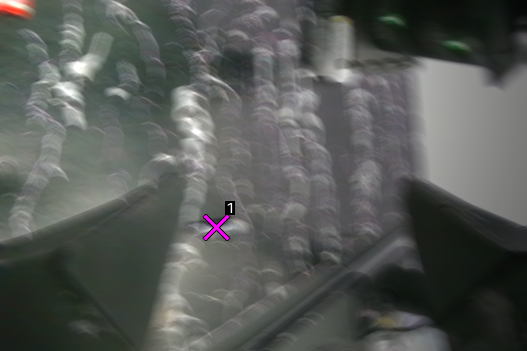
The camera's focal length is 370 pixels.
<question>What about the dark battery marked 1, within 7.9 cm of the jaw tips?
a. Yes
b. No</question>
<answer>b.</answer>
